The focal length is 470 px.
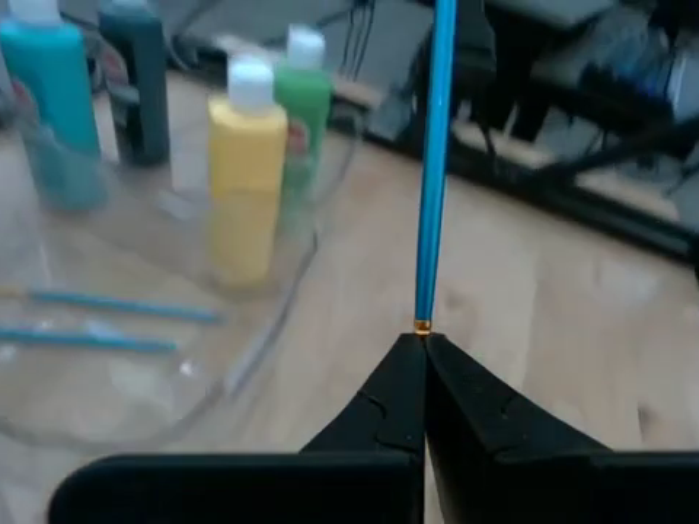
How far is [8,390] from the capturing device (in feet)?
0.93

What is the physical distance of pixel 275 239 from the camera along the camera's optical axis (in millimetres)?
361

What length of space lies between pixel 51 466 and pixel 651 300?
0.53 m

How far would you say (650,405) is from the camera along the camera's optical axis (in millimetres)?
367

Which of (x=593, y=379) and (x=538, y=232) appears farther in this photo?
(x=538, y=232)

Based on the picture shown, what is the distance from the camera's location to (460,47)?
1.676ft

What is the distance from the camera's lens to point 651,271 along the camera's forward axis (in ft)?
1.70

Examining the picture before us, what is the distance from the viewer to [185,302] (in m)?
0.36

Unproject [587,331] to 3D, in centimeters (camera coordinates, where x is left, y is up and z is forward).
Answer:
(-21.8, -6.3, 41.9)

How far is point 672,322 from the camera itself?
0.45 metres

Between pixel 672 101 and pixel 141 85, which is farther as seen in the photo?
pixel 672 101

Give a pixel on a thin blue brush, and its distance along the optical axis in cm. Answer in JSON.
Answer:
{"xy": [434, 160], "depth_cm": 11.3}

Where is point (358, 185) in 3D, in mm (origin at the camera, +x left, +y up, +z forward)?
(-11, 85, 526)

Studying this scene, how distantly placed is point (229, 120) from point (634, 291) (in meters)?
0.43

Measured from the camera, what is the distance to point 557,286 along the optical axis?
0.46m

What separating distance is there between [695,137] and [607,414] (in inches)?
12.00

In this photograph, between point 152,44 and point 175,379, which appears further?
point 152,44

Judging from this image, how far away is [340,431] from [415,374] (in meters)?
0.02
